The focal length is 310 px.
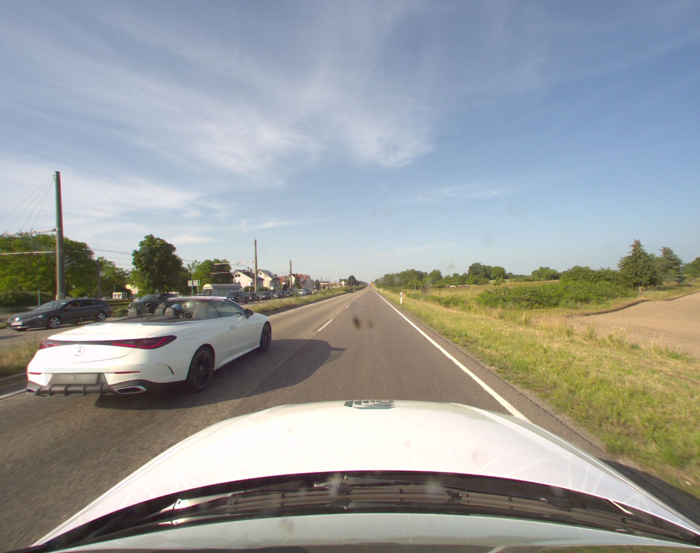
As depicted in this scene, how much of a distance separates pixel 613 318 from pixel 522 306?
5503 mm

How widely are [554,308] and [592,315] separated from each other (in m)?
3.17

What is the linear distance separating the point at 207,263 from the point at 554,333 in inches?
2683

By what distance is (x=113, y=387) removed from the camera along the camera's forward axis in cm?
313

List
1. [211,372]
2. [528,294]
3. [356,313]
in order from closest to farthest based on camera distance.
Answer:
[211,372], [356,313], [528,294]

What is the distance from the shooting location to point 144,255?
95.6 ft

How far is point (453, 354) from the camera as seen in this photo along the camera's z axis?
22.7 ft

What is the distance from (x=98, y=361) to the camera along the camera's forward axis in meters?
3.14

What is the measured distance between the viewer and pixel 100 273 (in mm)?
48605

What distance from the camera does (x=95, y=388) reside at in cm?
298

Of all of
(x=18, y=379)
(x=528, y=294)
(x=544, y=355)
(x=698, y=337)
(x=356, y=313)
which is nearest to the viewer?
(x=18, y=379)

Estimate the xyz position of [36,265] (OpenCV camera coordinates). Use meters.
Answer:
(-39.35, -1.35, 40.71)

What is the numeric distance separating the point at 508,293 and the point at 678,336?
14571 millimetres

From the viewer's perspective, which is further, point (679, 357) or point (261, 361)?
point (679, 357)

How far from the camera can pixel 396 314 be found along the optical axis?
1856cm

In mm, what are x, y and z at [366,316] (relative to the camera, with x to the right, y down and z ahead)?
(958, 2225, 17062)

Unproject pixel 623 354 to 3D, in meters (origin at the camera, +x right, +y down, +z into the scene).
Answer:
(6.87, 1.93, 7.26)

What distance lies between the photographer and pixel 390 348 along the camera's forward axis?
25.7 feet

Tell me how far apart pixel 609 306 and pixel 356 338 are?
28621mm

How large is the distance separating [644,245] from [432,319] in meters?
62.2

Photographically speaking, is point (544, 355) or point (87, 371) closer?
point (87, 371)

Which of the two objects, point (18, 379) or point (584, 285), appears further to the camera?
point (584, 285)

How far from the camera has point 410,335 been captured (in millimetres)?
9853
